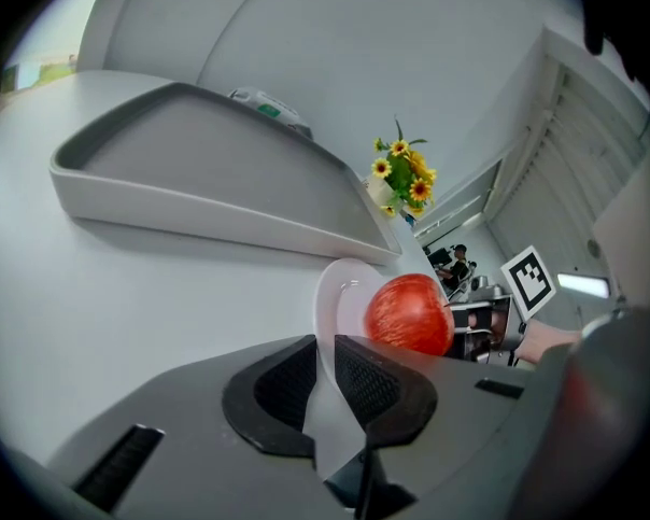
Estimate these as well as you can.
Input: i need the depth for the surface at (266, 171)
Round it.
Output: Approximately 6 in.
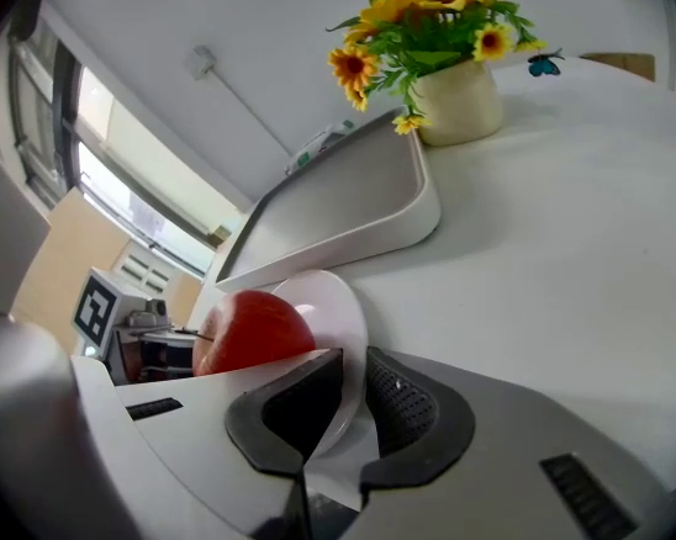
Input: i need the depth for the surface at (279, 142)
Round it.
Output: Approximately 22 in.
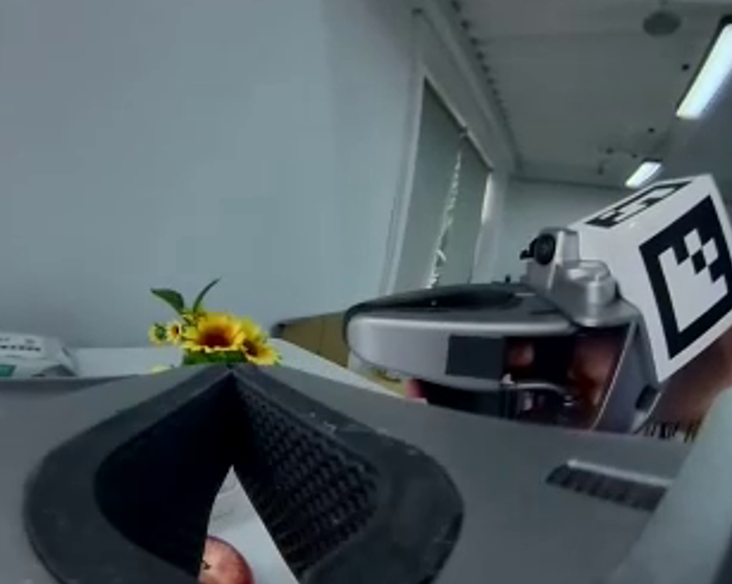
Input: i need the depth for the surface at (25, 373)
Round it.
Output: Approximately 13 in.
